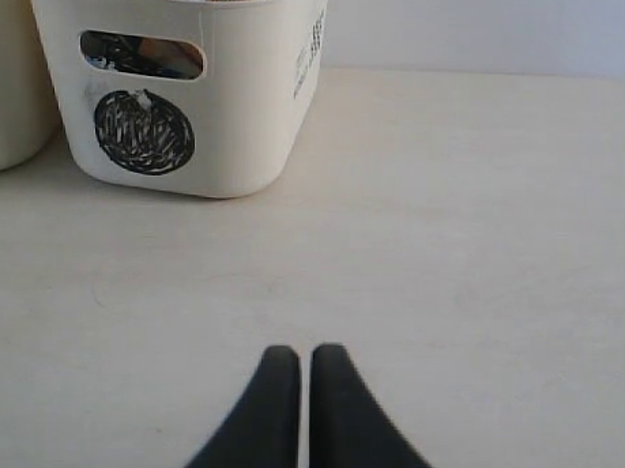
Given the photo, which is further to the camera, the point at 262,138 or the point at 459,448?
the point at 262,138

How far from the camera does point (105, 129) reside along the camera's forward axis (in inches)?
17.30

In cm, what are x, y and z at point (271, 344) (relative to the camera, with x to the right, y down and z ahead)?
(-2.2, 6.0, 36.2)

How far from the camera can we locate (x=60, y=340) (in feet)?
1.182

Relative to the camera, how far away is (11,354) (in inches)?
13.86

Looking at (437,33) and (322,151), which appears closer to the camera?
(322,151)

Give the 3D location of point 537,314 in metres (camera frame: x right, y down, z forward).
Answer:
(0.129, 0.047, 0.389)

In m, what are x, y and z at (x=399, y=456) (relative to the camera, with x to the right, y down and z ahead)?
(0.010, 0.027, 0.082)

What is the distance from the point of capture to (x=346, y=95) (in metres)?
0.607

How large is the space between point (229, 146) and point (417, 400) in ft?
0.658

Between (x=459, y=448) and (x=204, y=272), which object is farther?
(x=204, y=272)

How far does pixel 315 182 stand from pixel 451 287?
0.450 feet

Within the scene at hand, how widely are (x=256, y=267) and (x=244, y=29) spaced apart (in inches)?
5.56

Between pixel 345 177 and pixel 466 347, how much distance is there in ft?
0.584

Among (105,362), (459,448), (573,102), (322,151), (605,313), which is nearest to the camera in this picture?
(459,448)

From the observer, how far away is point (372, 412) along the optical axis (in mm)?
92

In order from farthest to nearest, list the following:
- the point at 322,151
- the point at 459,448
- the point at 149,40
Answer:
the point at 322,151 → the point at 149,40 → the point at 459,448

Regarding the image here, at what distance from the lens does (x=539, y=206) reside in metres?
0.477

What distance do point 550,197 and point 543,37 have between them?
0.730 feet

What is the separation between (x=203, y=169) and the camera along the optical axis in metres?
0.447

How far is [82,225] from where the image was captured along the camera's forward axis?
0.440 meters

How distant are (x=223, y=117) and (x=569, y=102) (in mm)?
352

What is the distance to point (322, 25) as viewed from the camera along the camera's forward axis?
0.547m
